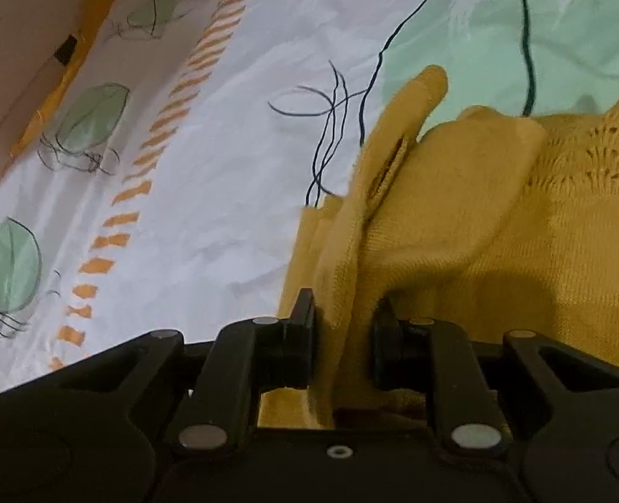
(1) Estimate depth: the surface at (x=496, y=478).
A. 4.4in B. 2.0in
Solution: B
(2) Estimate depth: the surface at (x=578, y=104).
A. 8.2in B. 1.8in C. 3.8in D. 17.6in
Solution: A
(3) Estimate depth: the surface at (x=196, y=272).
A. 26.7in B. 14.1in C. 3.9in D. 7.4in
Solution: B
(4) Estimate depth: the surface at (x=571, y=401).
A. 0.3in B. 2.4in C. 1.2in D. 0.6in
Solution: B
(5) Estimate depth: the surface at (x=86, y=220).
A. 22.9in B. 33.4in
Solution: A
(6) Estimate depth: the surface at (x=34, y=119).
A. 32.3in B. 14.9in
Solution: A
